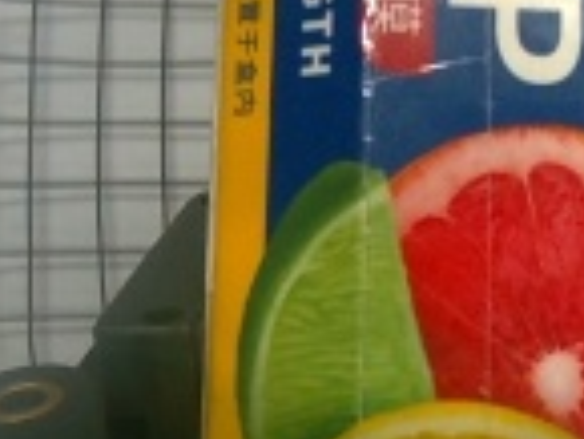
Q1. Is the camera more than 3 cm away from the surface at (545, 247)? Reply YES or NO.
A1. YES

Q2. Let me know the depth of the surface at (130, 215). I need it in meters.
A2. Roughly 0.19 m

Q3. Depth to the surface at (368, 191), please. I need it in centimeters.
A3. Roughly 7 cm

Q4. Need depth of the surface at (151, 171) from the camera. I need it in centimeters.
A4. Roughly 19 cm

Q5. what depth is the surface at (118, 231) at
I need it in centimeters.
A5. Roughly 19 cm

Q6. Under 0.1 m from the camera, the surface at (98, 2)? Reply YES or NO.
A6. NO

